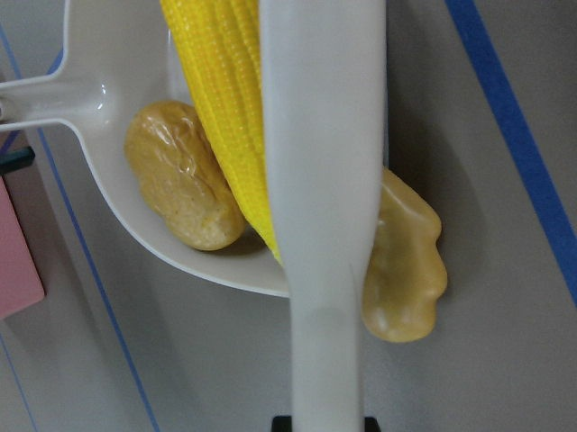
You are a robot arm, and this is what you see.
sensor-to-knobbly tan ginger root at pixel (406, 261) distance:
7.4 inches
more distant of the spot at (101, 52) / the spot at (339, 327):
The spot at (101, 52)
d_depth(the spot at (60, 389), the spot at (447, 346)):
13.4 inches
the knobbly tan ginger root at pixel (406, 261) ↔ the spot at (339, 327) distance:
3.1 inches
